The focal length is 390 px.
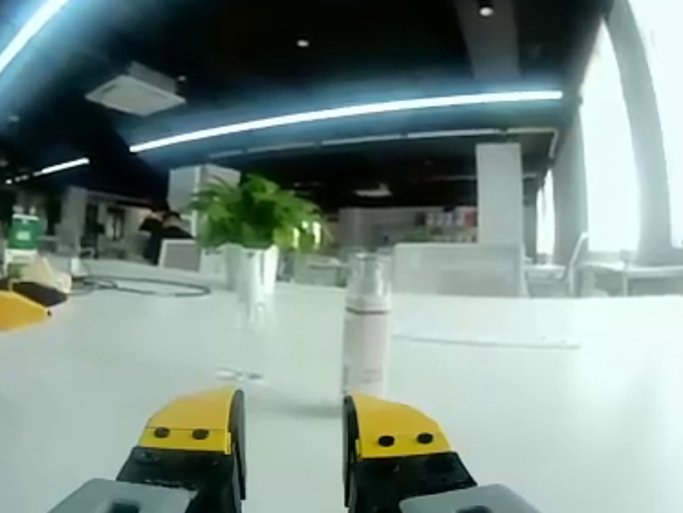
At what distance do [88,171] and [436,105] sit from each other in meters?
4.883

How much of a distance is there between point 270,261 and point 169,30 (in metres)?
2.889

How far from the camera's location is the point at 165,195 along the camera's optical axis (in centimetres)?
521.2

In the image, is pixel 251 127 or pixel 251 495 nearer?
pixel 251 495

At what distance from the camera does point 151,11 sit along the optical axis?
2.455m

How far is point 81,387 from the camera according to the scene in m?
0.249

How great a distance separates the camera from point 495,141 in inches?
201.47

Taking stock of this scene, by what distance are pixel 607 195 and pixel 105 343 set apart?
12.341 feet

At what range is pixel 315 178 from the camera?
560.0cm

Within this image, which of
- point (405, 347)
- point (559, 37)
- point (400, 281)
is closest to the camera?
point (405, 347)

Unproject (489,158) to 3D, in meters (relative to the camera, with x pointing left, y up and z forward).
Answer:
(-2.171, 1.363, 5.223)

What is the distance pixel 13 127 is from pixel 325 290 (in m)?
5.596

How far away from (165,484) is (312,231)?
98.2cm

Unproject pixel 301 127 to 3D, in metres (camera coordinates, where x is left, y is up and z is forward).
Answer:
(0.502, 1.639, 4.740)

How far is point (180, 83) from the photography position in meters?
3.594

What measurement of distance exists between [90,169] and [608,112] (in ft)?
20.943

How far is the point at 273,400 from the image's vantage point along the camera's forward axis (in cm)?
29.7

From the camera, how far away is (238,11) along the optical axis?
261.7 centimetres

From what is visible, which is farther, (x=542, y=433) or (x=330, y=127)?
(x=330, y=127)

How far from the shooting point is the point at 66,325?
42.3cm

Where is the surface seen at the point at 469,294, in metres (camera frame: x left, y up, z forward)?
(-0.416, -0.128, 1.214)

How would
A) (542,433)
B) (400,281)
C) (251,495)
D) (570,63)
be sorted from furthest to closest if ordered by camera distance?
(570,63) → (400,281) → (542,433) → (251,495)

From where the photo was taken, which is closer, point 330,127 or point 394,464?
point 394,464
